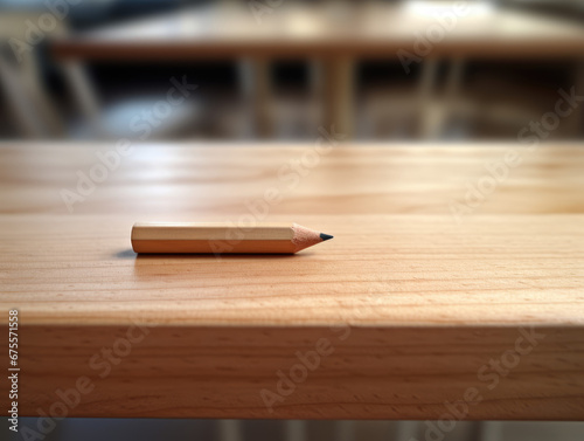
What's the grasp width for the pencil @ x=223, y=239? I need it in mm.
~7 millimeters
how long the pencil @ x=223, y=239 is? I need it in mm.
~52 millimeters
